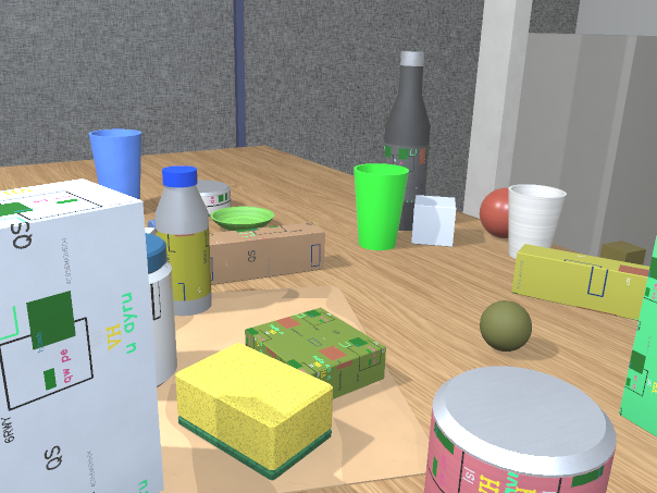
**Question:** Which one is closer to the lens, the bottle located at (x=185, y=239) or the spot at (x=217, y=405), in this image?
**Answer:** spot at (x=217, y=405)

**Question:** Can you tell how far the spot at (x=512, y=404) is from the camera? Use millimetres. Leave out the unit.
**Answer:** 229

**Question:** What is the distance between the camera and the block located at (x=434, y=220)? Use millimetres. Leave out the unit.
**Answer:** 764

**Question:** Is the ball located at (x=506, y=325) more distant from the camera than 200 mm?
**Answer:** yep

**Question:** What's the depth of the box located at (x=322, y=349) in this frame? Use millimetres. Leave out the unit.
**Answer:** 454

**Question:** which one is more distant the spot at (x=284, y=385) or the spot at (x=509, y=325)
**Answer:** spot at (x=509, y=325)

**Question:** What is the distance between the camera and the spot at (x=403, y=431)? Use millimetres. Leave out the unit.
**Answer:** 410

**Question:** depth of the spot at (x=189, y=359)
Use millimetres. Leave out the unit.
**Answer:** 491

